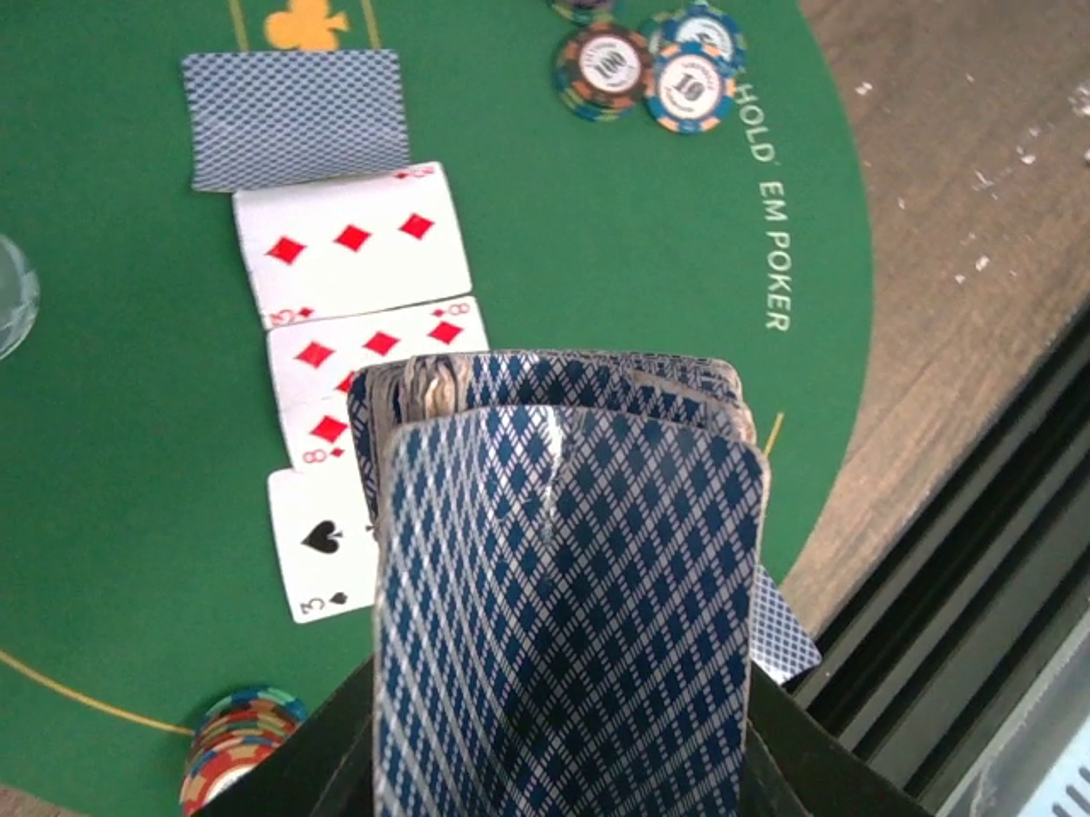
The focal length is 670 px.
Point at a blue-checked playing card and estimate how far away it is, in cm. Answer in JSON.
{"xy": [569, 548], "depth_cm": 7.6}
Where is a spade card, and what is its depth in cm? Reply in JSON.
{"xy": [327, 552], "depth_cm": 26.2}
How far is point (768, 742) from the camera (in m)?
0.07
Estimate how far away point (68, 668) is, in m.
0.25
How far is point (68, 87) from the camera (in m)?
0.27
